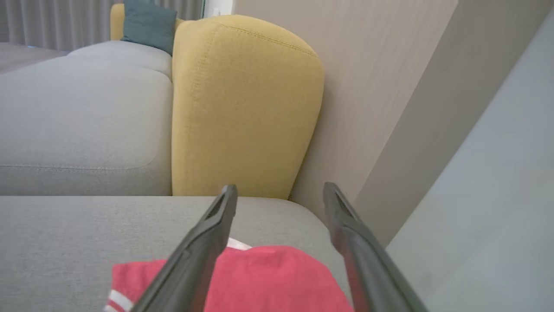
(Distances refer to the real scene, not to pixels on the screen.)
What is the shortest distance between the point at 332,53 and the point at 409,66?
7.92 inches

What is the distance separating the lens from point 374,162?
1.221ft

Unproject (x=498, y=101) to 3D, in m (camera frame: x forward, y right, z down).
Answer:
(0.364, 0.397, -0.128)

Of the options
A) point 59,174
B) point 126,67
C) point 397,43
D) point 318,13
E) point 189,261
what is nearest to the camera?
point 189,261

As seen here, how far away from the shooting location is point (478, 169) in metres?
0.390

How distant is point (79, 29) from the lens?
2.467 meters

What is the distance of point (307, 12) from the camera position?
0.558 metres

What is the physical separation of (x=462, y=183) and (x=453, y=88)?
0.197 m

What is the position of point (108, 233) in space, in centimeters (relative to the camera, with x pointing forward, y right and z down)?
(26.0, -21.0, 7.5)

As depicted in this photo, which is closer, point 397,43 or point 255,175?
point 397,43

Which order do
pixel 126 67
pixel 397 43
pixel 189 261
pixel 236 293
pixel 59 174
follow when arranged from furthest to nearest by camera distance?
pixel 126 67 > pixel 59 174 > pixel 397 43 > pixel 236 293 > pixel 189 261

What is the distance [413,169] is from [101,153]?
2.085 feet

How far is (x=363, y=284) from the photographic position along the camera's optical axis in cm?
6.4

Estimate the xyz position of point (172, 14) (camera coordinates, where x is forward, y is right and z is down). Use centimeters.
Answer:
(213.5, -107.2, -162.5)

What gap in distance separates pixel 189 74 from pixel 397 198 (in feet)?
1.565

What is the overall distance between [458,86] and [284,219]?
36.3 cm

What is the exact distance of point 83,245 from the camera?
9.25 inches

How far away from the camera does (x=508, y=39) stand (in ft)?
1.016

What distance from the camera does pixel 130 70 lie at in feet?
3.324

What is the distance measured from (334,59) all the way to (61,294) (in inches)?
21.93

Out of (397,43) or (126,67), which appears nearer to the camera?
(397,43)

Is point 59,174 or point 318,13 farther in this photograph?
point 318,13

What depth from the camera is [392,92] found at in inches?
13.44
